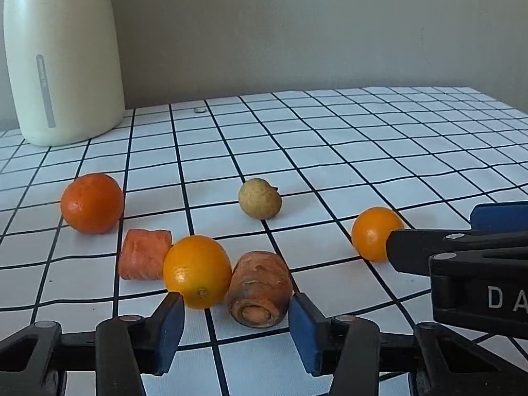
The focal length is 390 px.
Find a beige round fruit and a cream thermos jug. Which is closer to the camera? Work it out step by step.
Beige round fruit: pixel (258, 198), depth ≈ 24.6 cm
Cream thermos jug: pixel (58, 21), depth ≈ 33.2 cm
Depths: 24.6 < 33.2
Closer to the camera: beige round fruit
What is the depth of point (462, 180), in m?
0.297
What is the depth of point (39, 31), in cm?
33.0
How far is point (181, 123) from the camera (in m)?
0.436
